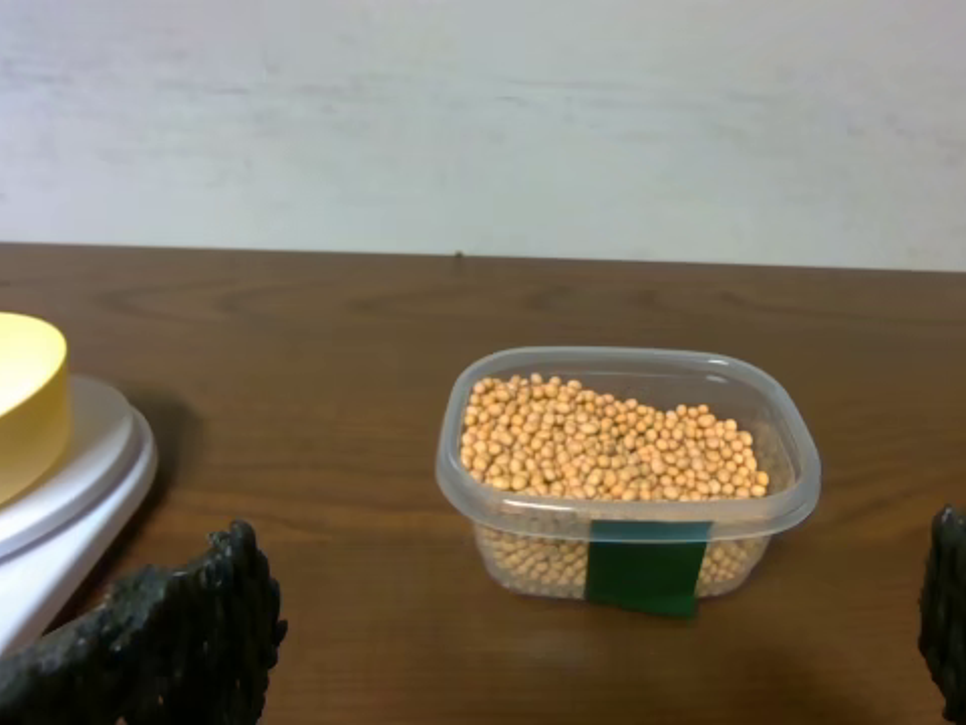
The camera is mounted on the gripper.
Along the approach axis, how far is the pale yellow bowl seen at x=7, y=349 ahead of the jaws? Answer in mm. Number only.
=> 203
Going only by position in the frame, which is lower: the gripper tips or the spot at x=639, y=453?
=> the gripper tips
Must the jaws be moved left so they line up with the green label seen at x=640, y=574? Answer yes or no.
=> no
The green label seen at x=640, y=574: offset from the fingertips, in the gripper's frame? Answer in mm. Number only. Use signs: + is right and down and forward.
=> [23, 121, 136]
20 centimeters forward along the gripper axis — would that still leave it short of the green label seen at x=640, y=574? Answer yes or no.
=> no
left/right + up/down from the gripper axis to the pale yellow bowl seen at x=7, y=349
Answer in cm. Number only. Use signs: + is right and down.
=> [-27.1, 5.0]
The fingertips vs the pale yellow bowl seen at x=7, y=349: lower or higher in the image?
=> lower
